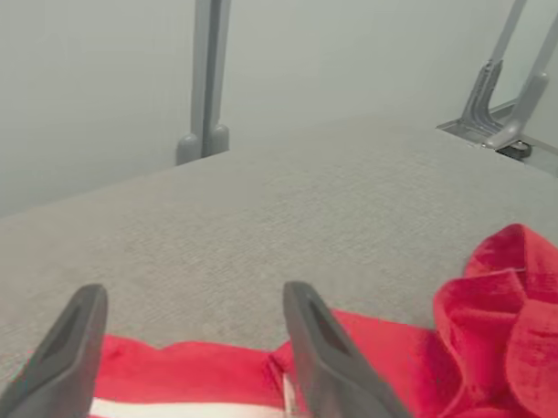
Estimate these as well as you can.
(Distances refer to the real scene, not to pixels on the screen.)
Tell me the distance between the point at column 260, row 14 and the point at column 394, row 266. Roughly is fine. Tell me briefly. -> Somewhere around 59 cm.
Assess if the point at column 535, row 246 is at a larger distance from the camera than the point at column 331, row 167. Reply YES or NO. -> NO
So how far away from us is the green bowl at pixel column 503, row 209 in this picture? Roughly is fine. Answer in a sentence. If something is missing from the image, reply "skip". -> skip
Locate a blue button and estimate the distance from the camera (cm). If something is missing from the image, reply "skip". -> skip
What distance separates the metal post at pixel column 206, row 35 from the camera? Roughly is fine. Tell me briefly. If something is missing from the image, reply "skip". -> Estimated at 73 cm.
